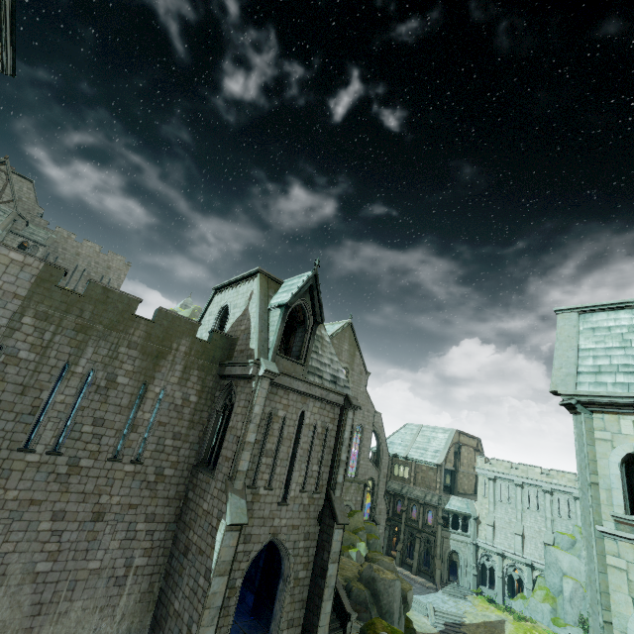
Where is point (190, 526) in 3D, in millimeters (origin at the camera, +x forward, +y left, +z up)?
(14633, 5830, -9671)

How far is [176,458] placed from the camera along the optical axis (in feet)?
52.9

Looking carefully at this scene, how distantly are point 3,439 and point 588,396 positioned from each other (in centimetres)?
2155

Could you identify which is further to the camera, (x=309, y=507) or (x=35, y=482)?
(x=309, y=507)

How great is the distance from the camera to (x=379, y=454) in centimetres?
4609

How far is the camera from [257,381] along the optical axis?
15.6 m

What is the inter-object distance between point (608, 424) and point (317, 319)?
13.2 m

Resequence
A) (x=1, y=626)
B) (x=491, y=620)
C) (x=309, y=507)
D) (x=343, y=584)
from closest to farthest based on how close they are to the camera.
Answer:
(x=1, y=626) → (x=309, y=507) → (x=343, y=584) → (x=491, y=620)

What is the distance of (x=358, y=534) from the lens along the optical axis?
3697 centimetres

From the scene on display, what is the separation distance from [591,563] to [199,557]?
46.2 ft

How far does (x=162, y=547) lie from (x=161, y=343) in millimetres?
9588

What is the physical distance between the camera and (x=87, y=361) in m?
14.1

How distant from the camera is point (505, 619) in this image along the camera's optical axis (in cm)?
3456

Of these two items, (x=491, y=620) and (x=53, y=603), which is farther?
(x=491, y=620)

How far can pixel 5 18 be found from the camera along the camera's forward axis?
15570 mm

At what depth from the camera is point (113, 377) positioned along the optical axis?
14.7m

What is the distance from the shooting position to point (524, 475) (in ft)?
140

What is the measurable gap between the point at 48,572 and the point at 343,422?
14241 mm

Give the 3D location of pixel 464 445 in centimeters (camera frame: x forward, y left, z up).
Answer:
(5403, -2507, -2187)

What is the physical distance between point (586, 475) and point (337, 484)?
38.3ft

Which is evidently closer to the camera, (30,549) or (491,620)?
(30,549)

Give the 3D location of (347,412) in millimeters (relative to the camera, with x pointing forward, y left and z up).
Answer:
(19453, -1854, -5866)

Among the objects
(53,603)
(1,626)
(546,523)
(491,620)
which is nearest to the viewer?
(1,626)
